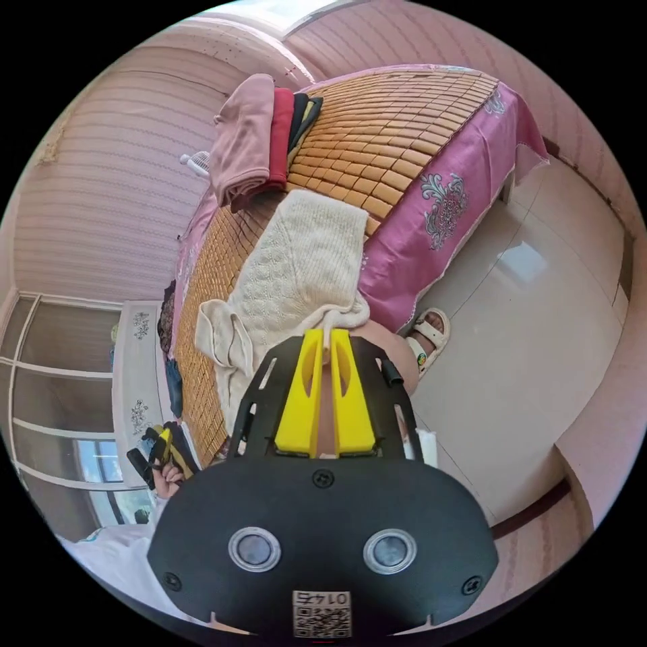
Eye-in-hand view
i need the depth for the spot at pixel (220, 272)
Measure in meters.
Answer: It's 0.505 m away.
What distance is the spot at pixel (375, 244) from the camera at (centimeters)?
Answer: 21.1 cm from the camera.
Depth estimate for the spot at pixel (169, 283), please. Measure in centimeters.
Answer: The spot at pixel (169, 283) sits about 164.1 cm away.
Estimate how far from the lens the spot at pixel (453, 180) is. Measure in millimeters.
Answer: It's roughly 164 mm from the lens.
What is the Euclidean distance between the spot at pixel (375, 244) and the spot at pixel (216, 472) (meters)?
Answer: Estimated: 0.242 m.
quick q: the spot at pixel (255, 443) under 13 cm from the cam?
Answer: yes
